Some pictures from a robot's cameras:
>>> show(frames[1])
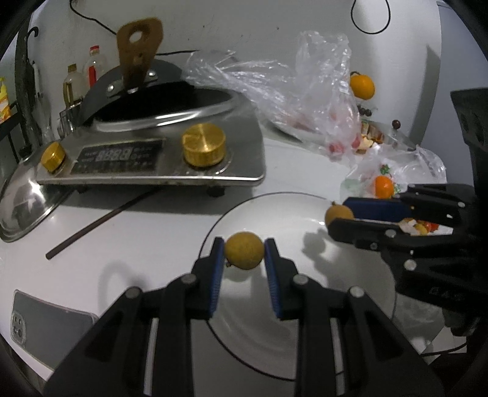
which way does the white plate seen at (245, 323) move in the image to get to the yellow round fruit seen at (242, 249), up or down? up
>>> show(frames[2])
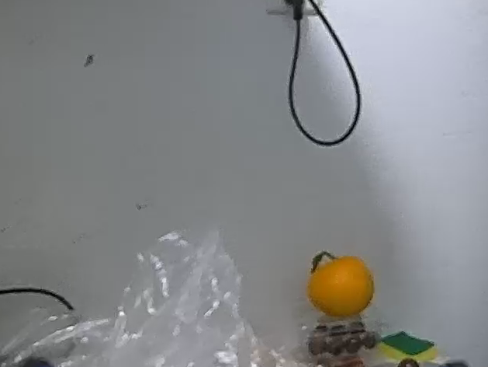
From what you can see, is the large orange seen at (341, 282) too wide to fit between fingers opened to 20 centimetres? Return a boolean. false
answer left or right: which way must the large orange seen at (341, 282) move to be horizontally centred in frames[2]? left
